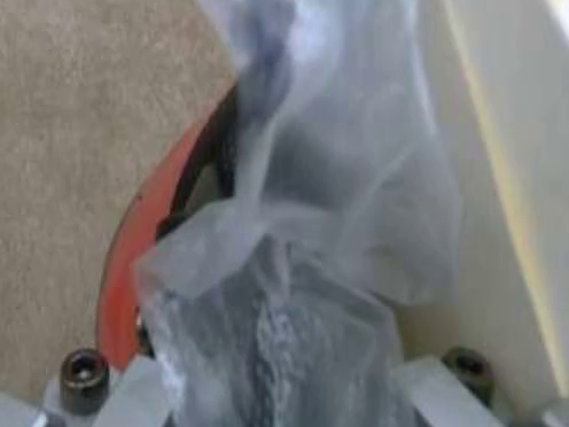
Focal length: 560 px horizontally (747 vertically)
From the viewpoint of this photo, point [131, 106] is 54.8 centimeters away.
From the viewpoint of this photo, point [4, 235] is 43.6 centimeters away.
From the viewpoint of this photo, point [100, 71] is 54.4 centimeters away.
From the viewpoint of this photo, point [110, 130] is 52.5 centimeters away.
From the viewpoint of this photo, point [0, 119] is 47.0 centimeters away.
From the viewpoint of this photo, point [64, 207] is 47.2 centimeters away.
